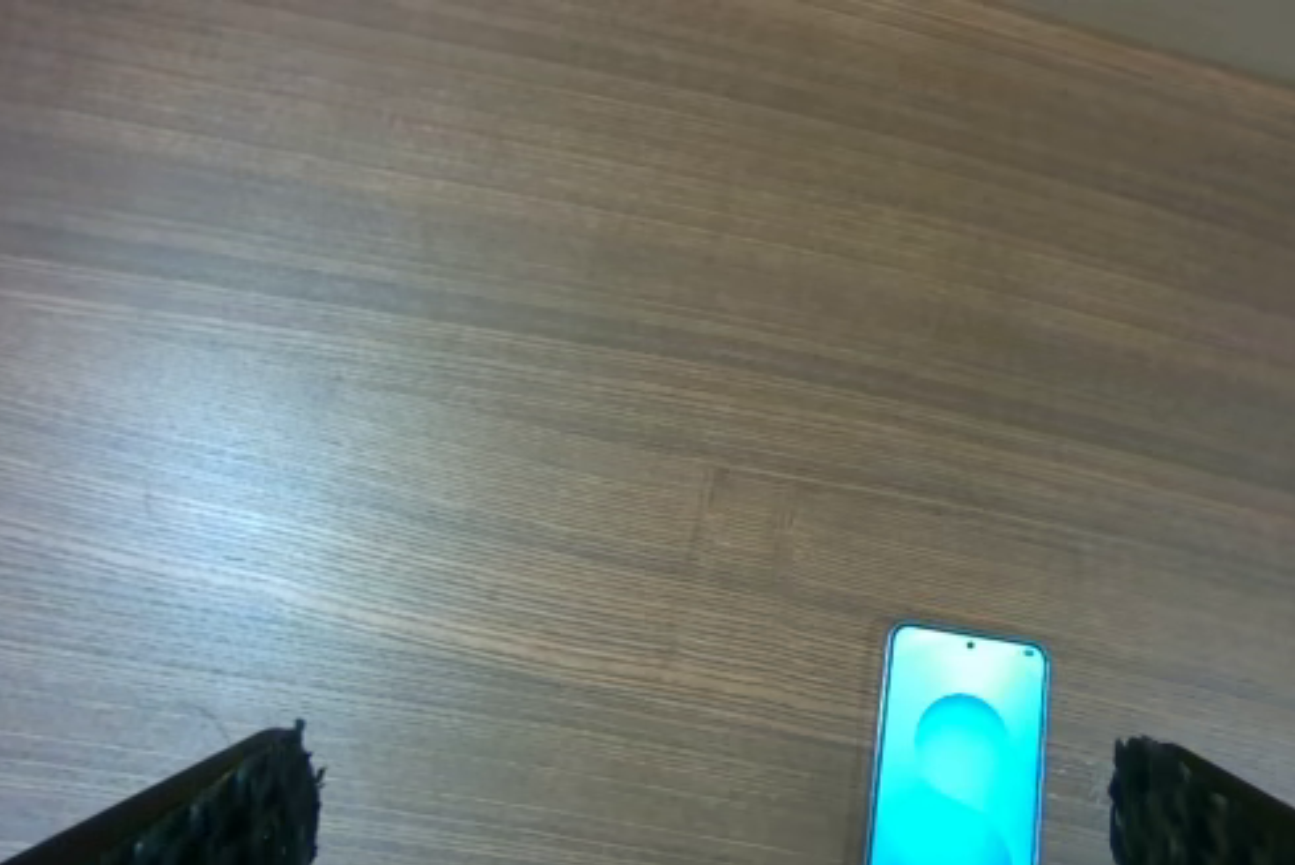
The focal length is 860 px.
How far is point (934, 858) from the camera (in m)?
0.343
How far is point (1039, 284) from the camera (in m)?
0.420
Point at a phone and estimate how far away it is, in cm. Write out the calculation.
Location: (960, 731)
Endpoints: (870, 786), (1039, 797)
Apparent span = sqrt((1039 - 870)^2 + (797 - 786)^2) = 169 px
True span ≈ 7.1 cm
Distance from the camera = focal length * true span / apparent span = 860 * 7.1 / 169 = 36.1 cm
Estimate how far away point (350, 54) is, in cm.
40.5
